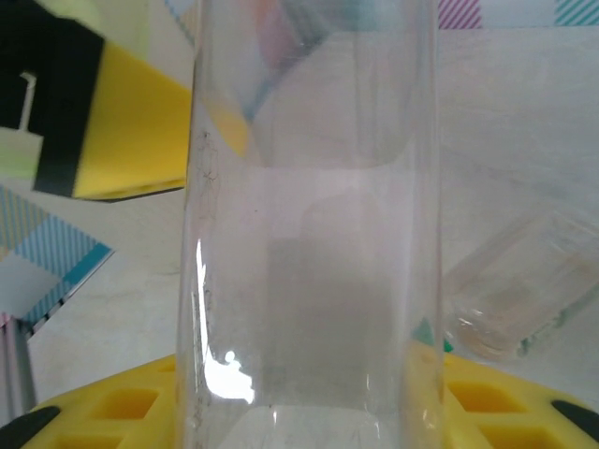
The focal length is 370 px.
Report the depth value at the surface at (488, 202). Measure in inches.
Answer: 12.4 inches
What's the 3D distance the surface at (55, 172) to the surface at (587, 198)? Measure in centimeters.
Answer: 34.2 centimeters
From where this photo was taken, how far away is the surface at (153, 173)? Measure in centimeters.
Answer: 12.5 centimeters
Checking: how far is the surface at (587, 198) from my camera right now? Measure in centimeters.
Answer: 27.9 centimeters
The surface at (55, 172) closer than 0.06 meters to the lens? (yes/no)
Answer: No
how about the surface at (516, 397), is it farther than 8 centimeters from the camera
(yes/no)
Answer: No
